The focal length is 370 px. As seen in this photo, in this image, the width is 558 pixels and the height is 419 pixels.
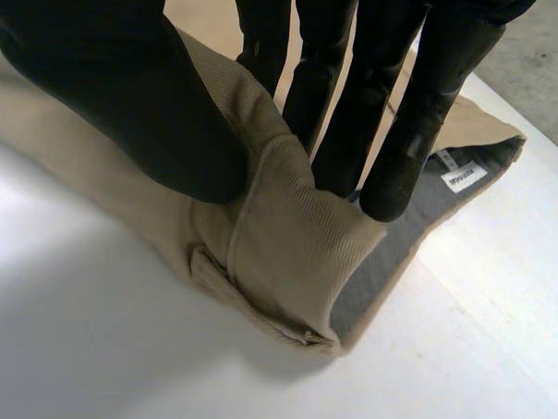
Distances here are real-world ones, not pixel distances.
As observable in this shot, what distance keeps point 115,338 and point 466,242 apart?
8.74 inches

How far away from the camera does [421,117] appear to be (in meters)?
0.113

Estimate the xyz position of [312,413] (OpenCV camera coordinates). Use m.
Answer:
(0.012, 0.071, 0.125)

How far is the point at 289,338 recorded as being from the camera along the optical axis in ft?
0.424

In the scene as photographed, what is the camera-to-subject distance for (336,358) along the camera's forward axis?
14.2 cm

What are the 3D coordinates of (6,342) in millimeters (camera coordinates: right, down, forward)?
(-75, 37, 97)

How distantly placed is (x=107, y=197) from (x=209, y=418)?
8.2 cm

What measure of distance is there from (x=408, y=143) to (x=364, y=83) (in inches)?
1.04

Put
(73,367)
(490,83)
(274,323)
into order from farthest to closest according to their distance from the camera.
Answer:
1. (490,83)
2. (274,323)
3. (73,367)

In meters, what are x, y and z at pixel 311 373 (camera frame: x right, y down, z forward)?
(0.012, 0.060, 0.133)

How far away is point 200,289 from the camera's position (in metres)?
0.131

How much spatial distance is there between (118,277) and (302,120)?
87 millimetres

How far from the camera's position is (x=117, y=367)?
0.106 metres

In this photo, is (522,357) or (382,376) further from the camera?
(522,357)

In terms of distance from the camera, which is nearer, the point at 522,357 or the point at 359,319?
the point at 359,319

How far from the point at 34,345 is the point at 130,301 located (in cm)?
2.8

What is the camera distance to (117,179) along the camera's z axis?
0.129 m

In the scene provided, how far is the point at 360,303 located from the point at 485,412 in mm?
74

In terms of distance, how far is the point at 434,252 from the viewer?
0.219 metres

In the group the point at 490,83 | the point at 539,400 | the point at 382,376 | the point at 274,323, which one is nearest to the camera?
the point at 274,323

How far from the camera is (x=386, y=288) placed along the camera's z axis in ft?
0.589

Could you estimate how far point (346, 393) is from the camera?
136 millimetres

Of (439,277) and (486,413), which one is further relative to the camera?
(439,277)
